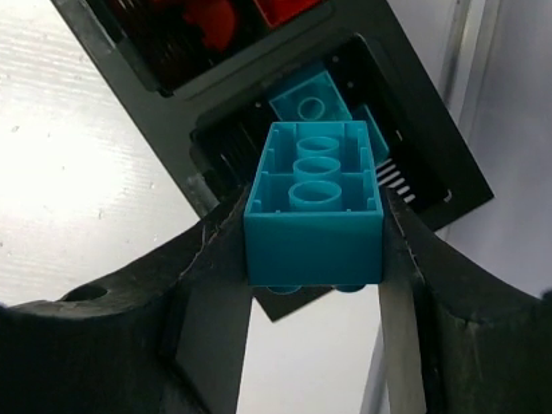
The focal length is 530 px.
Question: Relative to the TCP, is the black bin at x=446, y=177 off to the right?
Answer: Yep.

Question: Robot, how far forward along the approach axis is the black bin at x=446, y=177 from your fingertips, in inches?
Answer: 1.5in.

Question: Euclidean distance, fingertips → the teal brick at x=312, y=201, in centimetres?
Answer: 2.6cm.

